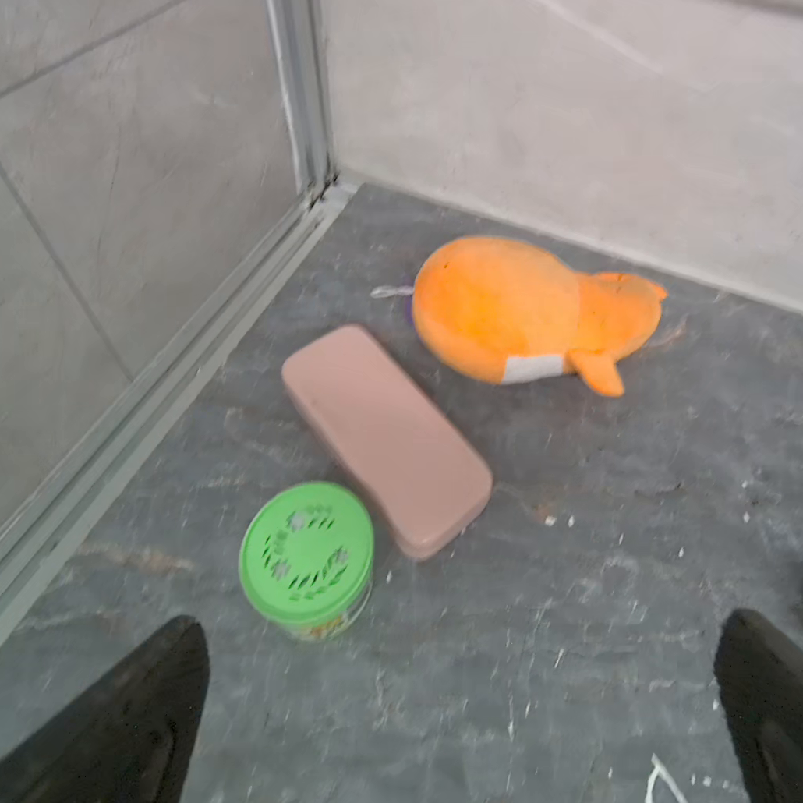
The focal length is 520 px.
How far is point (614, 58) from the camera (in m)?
0.42
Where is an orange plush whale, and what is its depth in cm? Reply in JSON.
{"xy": [526, 313], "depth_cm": 35.6}
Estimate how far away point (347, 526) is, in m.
0.28
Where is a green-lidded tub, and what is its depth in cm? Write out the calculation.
Position in the image: (305, 555)
Endpoints: (248, 526), (370, 587)
Span in pixels = √((370 - 248)² + (587 - 526)²) = 136 px
True span ≈ 7.2 cm
Distance = focal length × true span / span in pixels = 520 × 7.2 / 136 = 27.5 cm
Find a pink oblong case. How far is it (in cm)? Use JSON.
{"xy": [383, 439], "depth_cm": 34.1}
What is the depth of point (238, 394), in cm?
38.5
